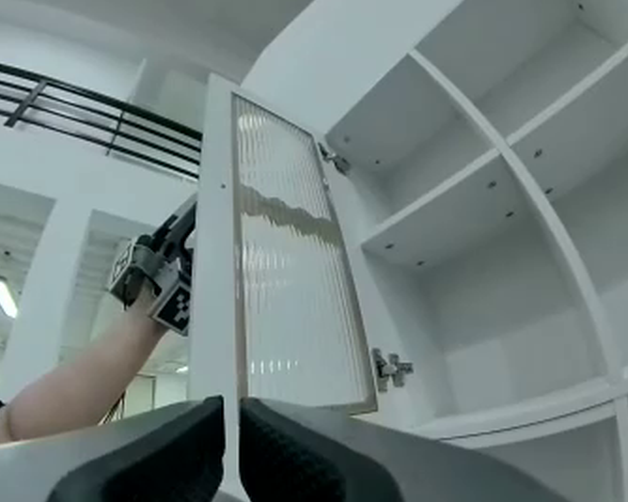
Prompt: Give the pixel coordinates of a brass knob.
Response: No brass knob in view, so I can't say.

